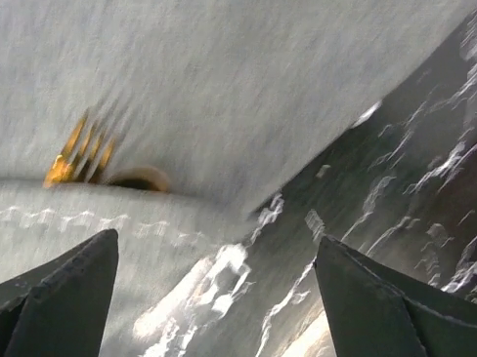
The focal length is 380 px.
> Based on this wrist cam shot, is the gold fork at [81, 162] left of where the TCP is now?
Yes.
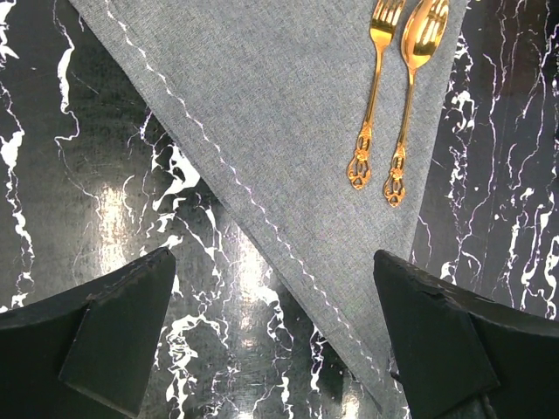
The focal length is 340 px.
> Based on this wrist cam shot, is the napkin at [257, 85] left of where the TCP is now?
Yes.
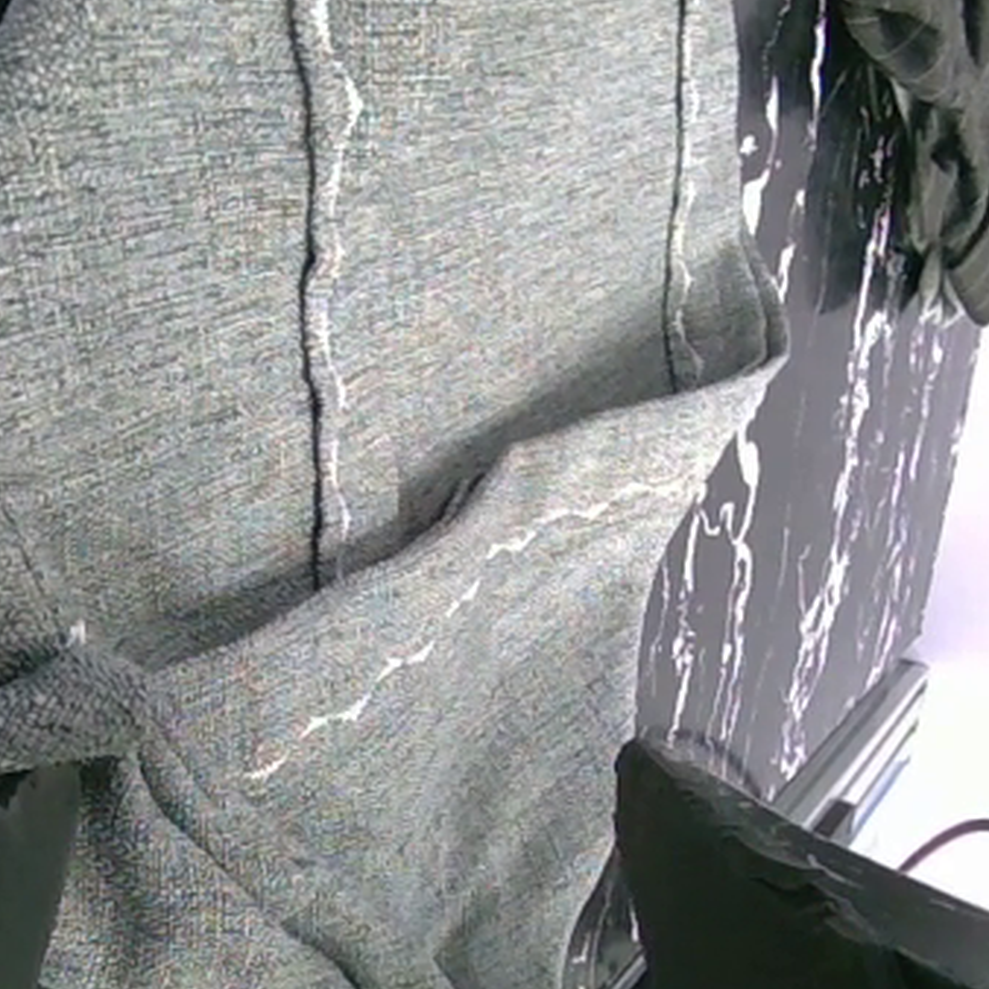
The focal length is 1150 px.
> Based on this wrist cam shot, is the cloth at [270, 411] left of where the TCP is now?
Yes.
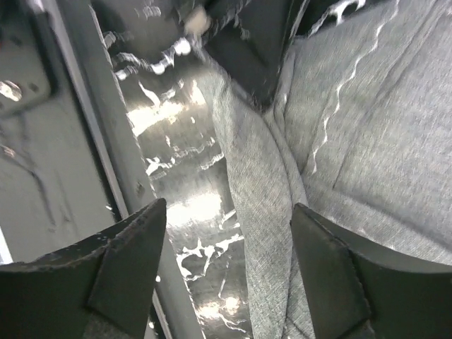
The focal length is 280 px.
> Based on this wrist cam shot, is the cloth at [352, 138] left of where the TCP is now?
No.
